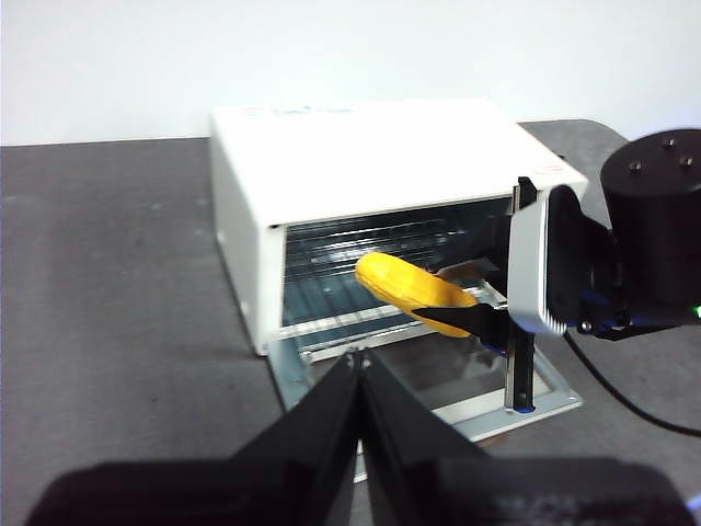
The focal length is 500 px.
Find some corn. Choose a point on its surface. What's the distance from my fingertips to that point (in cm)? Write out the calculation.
Where the fingertips would meet: at (362, 383), depth ≈ 12.3 cm
Corn: at (395, 282), depth ≈ 34.9 cm
Ahead = object depth - fingertip depth = 34.9 - 12.3 = 22.6 cm
Right of the fingertips ≈ 2.5 cm
Down from the fingertips ≈ -1.6 cm
Total distance = √(ahead² + right² + down²) = √(22.6² + 2.5² + (-1.6)²) = 22.8 cm
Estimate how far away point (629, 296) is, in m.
0.286
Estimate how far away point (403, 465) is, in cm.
7.4
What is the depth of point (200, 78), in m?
0.794
